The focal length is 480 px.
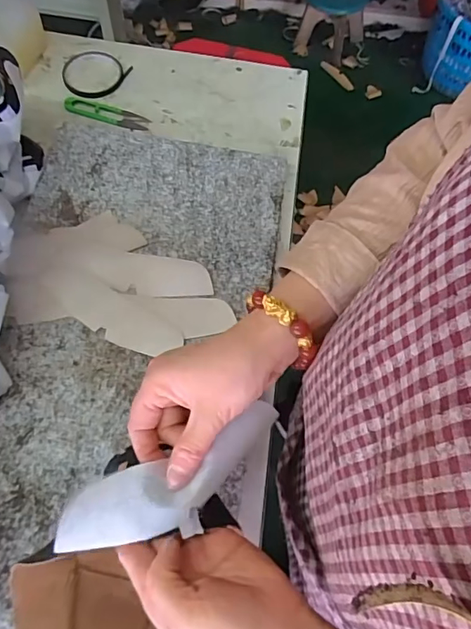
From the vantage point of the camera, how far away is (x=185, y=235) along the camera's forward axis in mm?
560

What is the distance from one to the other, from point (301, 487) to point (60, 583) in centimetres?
19.8

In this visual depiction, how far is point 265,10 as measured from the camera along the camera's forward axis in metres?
1.72

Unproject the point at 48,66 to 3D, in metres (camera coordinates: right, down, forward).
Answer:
(-0.276, -0.366, 0.682)

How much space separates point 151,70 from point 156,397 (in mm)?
555

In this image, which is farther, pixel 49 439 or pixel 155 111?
pixel 155 111

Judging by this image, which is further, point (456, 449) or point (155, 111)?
point (155, 111)

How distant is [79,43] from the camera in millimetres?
689

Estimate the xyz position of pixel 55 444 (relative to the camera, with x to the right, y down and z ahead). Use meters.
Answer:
(-0.172, 0.123, 0.465)

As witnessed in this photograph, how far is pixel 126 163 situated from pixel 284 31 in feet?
4.95

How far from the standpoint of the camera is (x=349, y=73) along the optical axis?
170.6 centimetres

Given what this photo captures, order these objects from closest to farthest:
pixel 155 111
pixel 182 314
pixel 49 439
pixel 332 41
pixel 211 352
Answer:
1. pixel 211 352
2. pixel 49 439
3. pixel 182 314
4. pixel 155 111
5. pixel 332 41

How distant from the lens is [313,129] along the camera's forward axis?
1.65 meters

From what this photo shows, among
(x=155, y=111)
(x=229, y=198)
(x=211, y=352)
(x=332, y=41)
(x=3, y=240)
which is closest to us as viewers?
(x=211, y=352)

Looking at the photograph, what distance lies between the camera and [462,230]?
0.579 feet

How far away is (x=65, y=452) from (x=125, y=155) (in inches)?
14.11

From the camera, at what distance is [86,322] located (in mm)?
512

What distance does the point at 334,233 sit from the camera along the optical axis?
0.33 metres

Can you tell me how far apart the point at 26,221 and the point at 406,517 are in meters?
0.52

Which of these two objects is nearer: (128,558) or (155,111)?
(128,558)

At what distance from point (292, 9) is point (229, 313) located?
1667 mm

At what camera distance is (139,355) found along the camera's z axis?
0.50 meters

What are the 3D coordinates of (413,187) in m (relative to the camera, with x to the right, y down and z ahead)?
(0.119, -0.085, 0.317)
